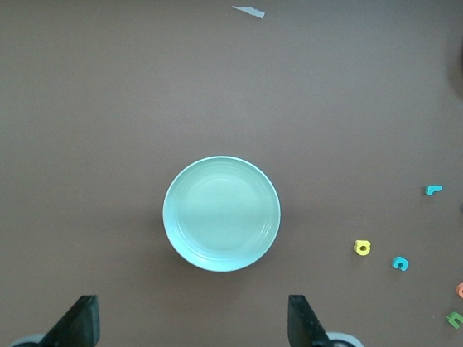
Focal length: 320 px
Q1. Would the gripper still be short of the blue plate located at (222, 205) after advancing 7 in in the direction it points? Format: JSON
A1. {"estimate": true}

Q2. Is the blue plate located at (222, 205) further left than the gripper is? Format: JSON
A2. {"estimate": false}

